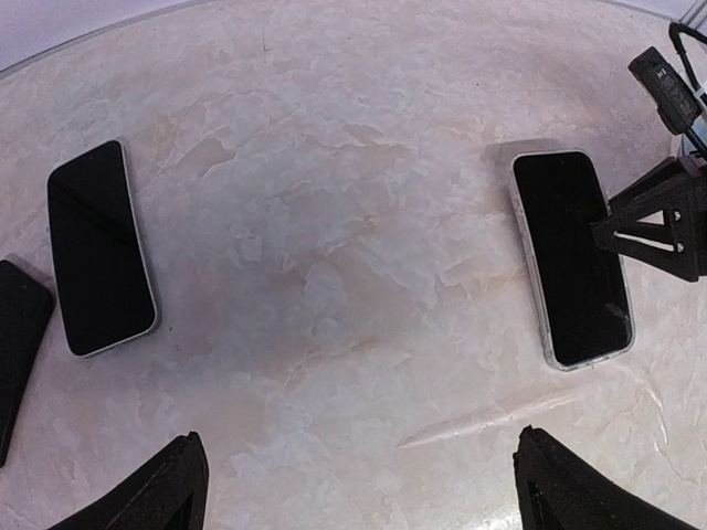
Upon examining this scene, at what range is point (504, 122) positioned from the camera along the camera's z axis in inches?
11.18

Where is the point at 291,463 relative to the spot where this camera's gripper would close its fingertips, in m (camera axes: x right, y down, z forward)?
(-0.038, 0.062, 0.108)

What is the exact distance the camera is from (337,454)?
20.6 centimetres

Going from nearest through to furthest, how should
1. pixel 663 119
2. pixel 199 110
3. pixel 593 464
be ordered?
pixel 663 119, pixel 593 464, pixel 199 110

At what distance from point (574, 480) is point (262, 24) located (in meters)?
0.370

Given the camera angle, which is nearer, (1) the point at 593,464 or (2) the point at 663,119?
(2) the point at 663,119

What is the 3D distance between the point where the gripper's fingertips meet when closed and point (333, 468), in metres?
0.128

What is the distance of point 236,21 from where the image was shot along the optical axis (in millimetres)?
295

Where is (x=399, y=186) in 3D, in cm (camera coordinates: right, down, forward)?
(3.0, -5.3, 25.7)

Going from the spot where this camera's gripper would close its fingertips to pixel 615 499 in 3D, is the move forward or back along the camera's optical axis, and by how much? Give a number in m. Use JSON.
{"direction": "back", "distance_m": 0.040}

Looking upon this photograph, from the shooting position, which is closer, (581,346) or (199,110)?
(581,346)

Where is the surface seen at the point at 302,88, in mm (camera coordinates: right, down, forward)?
(-40, -135, 275)

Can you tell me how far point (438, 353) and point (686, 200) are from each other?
0.183m

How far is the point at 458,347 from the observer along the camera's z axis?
0.754 ft

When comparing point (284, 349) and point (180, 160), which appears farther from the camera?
point (180, 160)

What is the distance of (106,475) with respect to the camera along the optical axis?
186mm

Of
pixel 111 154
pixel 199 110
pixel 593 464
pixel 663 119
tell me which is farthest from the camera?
pixel 199 110

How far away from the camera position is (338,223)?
0.246m

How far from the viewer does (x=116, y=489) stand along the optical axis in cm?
6.2

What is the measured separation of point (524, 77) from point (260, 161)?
0.245m

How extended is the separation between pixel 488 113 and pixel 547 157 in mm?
60

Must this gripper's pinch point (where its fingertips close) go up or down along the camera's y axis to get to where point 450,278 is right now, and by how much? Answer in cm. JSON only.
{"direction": "up", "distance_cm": 4.3}

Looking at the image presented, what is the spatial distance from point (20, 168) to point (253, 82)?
216mm

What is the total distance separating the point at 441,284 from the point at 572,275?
3.79 inches

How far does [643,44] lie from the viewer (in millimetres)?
364

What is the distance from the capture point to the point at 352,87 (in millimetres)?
279

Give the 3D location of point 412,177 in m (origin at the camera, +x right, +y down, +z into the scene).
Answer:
(0.040, -0.060, 0.260)
